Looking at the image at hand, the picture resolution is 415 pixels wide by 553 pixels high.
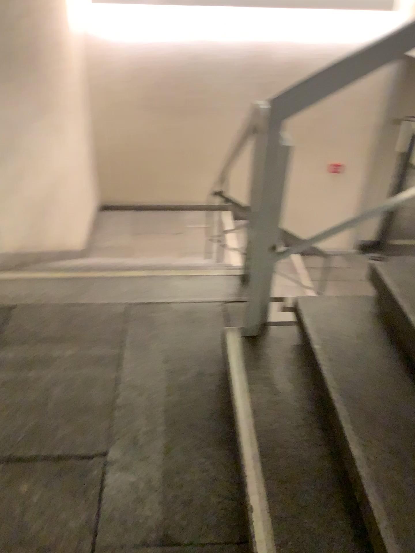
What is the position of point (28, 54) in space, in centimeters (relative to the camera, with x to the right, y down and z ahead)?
(-124, -151, 318)

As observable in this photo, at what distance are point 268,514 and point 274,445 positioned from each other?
0.22 meters

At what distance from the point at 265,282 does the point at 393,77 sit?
2.84 feet

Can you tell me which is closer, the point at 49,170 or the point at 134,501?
the point at 134,501

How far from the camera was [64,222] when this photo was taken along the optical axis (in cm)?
397

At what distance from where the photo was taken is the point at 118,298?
7.76 feet

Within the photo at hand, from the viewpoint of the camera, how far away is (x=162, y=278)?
2523 millimetres

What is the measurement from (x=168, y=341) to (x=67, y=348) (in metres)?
0.46

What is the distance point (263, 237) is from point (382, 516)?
954mm

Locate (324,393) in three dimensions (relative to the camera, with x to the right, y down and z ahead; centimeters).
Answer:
(38, 40, 149)

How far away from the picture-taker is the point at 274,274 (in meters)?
1.83

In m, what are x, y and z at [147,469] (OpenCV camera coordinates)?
(-0.20, 0.68, 1.56)

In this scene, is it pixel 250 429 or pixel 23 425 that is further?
pixel 23 425

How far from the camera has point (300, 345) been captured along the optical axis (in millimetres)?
1833

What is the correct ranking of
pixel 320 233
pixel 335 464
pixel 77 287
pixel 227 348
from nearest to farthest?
pixel 335 464 → pixel 320 233 → pixel 227 348 → pixel 77 287

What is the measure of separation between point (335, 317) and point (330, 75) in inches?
34.4

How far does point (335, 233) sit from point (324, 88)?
530 millimetres

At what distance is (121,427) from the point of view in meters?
1.70

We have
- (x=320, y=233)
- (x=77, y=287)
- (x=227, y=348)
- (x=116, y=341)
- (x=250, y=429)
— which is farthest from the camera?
(x=77, y=287)

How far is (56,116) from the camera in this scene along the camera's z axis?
3752mm

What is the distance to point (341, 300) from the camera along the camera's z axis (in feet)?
6.07

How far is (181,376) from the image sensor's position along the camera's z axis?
1919 mm

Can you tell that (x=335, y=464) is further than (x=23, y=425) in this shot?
No
